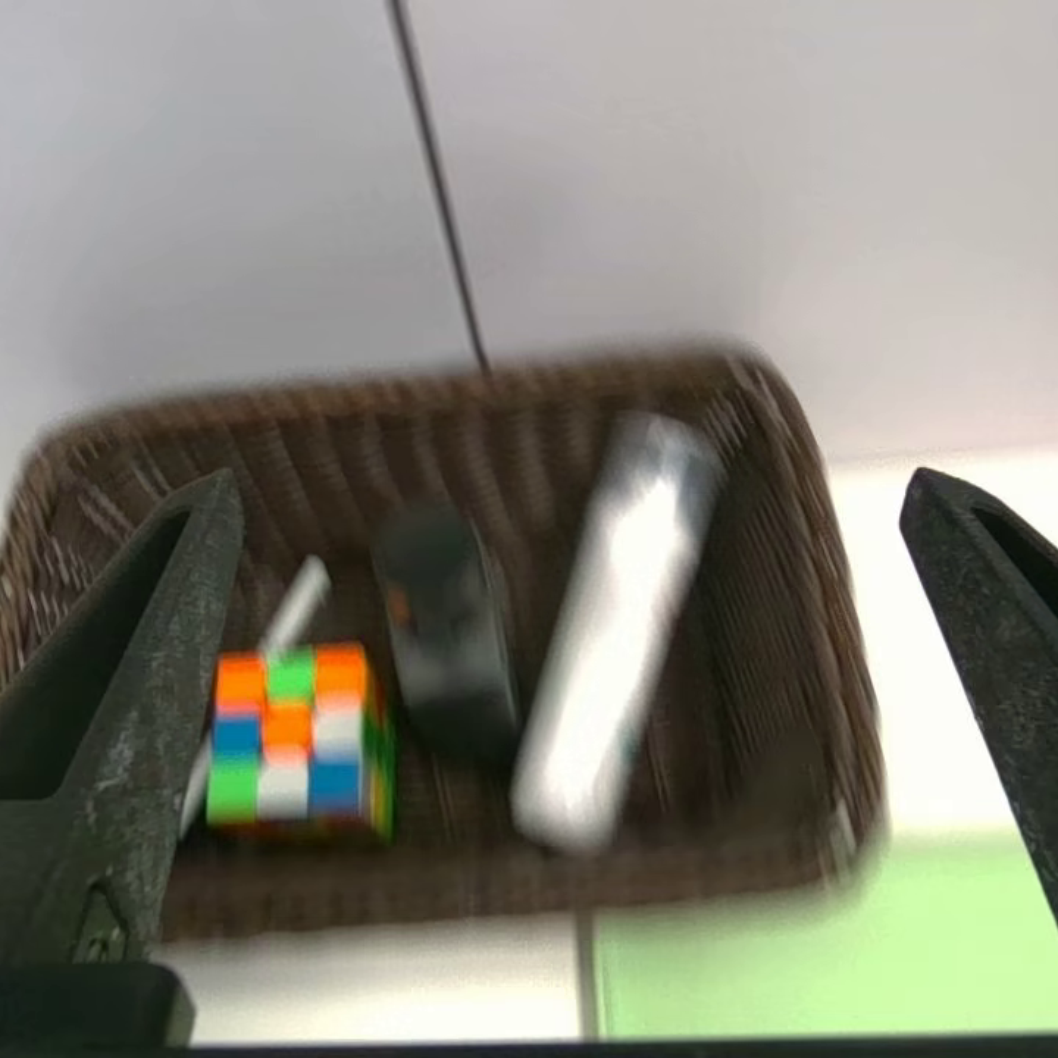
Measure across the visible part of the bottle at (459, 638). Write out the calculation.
Physical size ≈ 3.8 cm
Edges: (392, 652), (505, 630)
Size in pixels = √((505 - 392)² + (652 - 630)²) = 115 px
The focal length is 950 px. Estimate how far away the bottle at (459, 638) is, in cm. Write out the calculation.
Distance from the camera = focal length · physical size / size in pixels = 950 · 3.8 / 115 = 31.4 cm
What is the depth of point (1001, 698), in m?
0.102
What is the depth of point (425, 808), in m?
0.383
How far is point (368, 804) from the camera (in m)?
0.343
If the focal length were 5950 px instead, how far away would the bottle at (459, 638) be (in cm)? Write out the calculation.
Distance from the camera = focal length · physical size / size in pixels = 5950 · 3.8 / 115 = 196.6 cm
